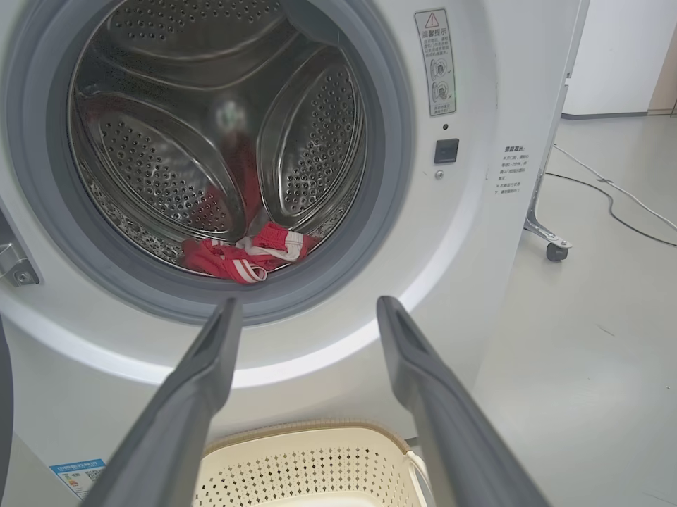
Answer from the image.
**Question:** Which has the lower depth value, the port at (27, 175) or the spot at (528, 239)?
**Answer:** the port at (27, 175)

